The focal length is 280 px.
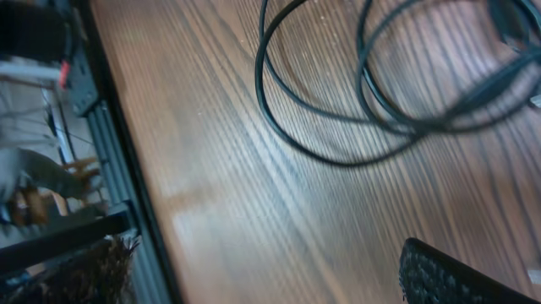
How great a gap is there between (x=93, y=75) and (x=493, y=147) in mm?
401

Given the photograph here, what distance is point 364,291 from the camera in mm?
207

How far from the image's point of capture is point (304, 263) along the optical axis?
9.18 inches

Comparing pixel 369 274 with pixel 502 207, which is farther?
pixel 369 274

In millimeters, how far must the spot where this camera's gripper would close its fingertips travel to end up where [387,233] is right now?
133

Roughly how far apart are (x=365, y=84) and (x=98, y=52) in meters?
0.339

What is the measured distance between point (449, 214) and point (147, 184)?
0.316m

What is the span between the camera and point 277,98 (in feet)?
0.757

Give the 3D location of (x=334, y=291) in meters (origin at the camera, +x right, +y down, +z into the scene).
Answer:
(0.054, 0.115, 0.221)

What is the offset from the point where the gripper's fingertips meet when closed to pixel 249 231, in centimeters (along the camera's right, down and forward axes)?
(-1.7, 4.3, 16.7)

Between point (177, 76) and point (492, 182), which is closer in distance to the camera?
point (492, 182)

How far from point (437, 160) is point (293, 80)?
0.385ft

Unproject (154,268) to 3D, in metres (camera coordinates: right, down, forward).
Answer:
(-0.135, 0.141, 0.324)

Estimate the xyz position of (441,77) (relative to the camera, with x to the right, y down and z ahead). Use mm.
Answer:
(107, -45, 167)

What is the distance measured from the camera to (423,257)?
81 millimetres

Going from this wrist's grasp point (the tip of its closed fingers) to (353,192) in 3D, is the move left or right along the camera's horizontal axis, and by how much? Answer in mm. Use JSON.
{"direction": "right", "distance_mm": 64}

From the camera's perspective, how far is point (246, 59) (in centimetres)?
24.3

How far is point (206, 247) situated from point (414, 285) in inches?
9.71

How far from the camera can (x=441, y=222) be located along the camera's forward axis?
6.91 inches

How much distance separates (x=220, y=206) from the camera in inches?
10.99

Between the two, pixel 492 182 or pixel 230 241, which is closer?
pixel 492 182

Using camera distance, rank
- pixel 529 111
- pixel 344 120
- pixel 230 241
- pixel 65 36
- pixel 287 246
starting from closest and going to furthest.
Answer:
pixel 529 111, pixel 344 120, pixel 287 246, pixel 230 241, pixel 65 36

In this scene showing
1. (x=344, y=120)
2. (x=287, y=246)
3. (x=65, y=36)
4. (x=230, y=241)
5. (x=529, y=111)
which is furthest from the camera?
(x=65, y=36)

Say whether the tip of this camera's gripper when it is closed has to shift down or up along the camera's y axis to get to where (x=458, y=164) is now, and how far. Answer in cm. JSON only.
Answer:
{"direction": "up", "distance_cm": 2.7}

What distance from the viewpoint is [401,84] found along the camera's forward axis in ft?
0.589

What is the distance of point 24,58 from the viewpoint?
313 millimetres
